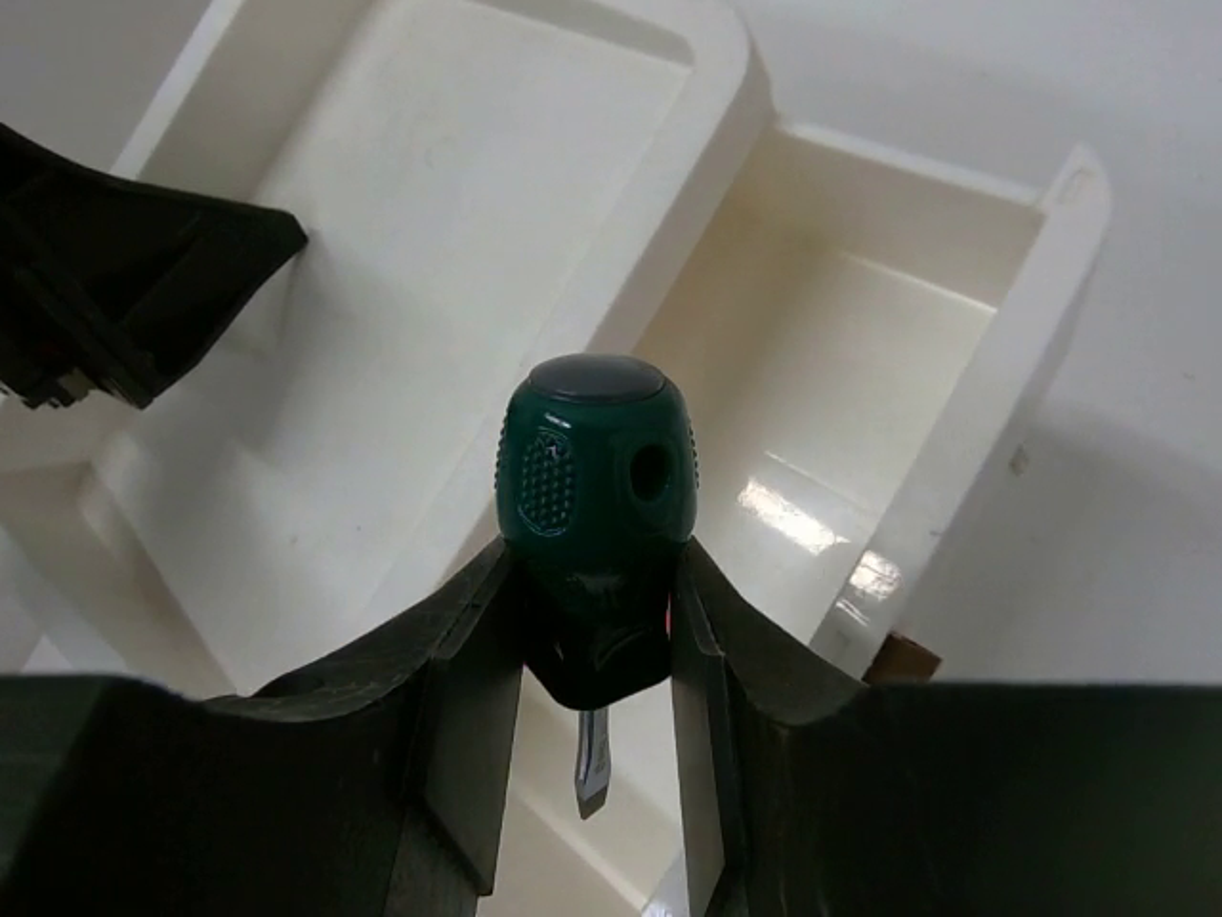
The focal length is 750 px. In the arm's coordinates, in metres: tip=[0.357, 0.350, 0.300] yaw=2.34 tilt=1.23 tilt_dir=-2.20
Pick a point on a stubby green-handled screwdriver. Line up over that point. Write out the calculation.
Stubby green-handled screwdriver: pixel (592, 493)
Going straight down, the gripper lands at: (598, 549)
Error right in the picture: about 0.016 m
Error up in the picture: about 0.002 m
Picture right, in the arm's axes = (cos(yaw), sin(yaw)) = (cos(2.34), sin(2.34)) = (-0.696, 0.718)
Picture up, in the arm's axes = (-sin(yaw), cos(yaw)) = (-0.718, -0.696)
Move = error right * picture right + error up * picture up = 0.016 * (-0.696, 0.718) + 0.002 * (-0.718, -0.696) = (-0.013, 0.010) m
Goal = tip + move = (0.357, 0.350) + (-0.013, 0.010) = (0.344, 0.360) m
Length of the move = sqrt((-0.013)^2 + 0.010^2) = 0.016 m
Lined up to begin with (within 0.02 m)? 0.016 < 0.02, so yes
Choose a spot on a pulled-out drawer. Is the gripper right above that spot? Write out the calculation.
Pulled-out drawer: pixel (862, 381)
Going straight down, the gripper lands at: (598, 549)
Error right in the picture: about 0.038 m
Error up in the picture: about 0.074 m
Picture right, in the arm's axes = (cos(yaw), sin(yaw)) = (cos(2.34), sin(2.34)) = (-0.696, 0.718)
Picture up, in the arm's axes = (-sin(yaw), cos(yaw)) = (-0.718, -0.696)
Move = error right * picture right + error up * picture up = 0.038 * (-0.696, 0.718) + 0.074 * (-0.718, -0.696) = (-0.080, -0.024) m
Goal = tip + move = (0.357, 0.350) + (-0.080, -0.024) = (0.277, 0.326) m
Length of the move = sqrt((-0.080)^2 + (-0.024)^2) = 0.084 m
Lined up (within 0.02 m)? 0.084 >= 0.02, so no
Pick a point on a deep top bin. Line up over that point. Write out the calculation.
Deep top bin: pixel (430, 249)
Going straight down, the gripper lands at: (598, 549)
Error right in the picture: about -0.080 m
Error up in the picture: about 0.109 m
Picture right, in the arm's axes = (cos(yaw), sin(yaw)) = (cos(2.34), sin(2.34)) = (-0.696, 0.718)
Picture up, in the arm's axes = (-sin(yaw), cos(yaw)) = (-0.718, -0.696)
Move = error right * picture right + error up * picture up = -0.080 * (-0.696, 0.718) + 0.109 * (-0.718, -0.696) = (-0.023, -0.133) m
Goal = tip + move = (0.357, 0.350) + (-0.023, -0.133) = (0.334, 0.217) m
Length of the move = sqrt((-0.023)^2 + (-0.133)^2) = 0.135 m
Lined up to begin with (within 0.02 m)? 0.135 >= 0.02, so no
